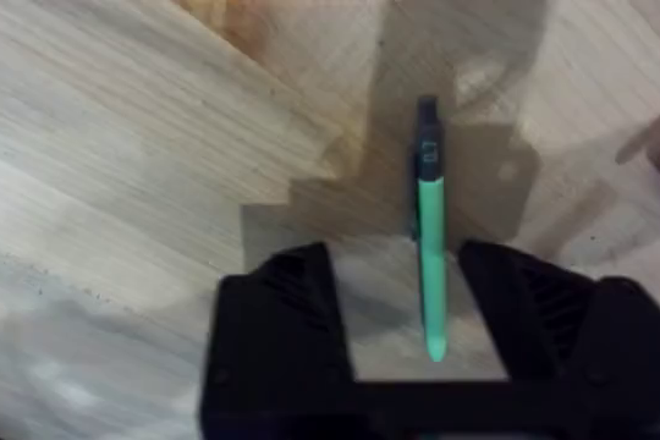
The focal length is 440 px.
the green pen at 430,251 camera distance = 19.7 cm
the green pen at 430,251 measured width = 1.3 cm
